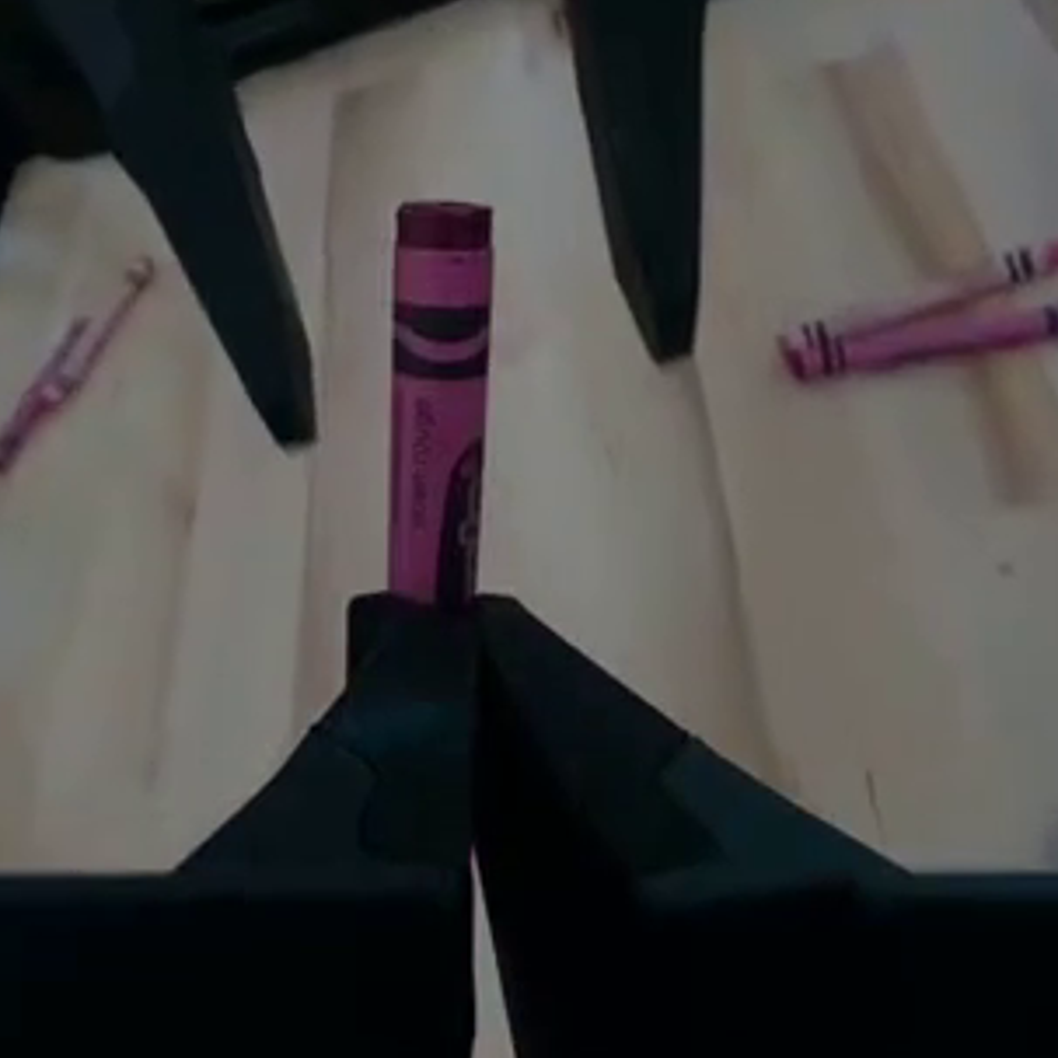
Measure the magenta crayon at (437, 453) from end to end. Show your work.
Actual size: about 3.5 cm
Opposite edges: (435, 602), (443, 204)
Apparent size = sqrt((443 - 435)^2 + (602 - 204)^2) = 398 px
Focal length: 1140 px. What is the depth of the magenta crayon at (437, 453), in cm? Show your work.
Distance from the camera = focal length * actual size / apparent size = 1140 * 3.5 / 398 = 10.0 cm
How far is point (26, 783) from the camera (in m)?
0.38
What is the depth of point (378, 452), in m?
0.40
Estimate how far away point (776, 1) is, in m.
0.46
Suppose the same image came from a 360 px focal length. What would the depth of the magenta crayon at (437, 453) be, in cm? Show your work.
Distance from the camera = focal length * actual size / apparent size = 360 * 3.5 / 398 = 3.2 cm
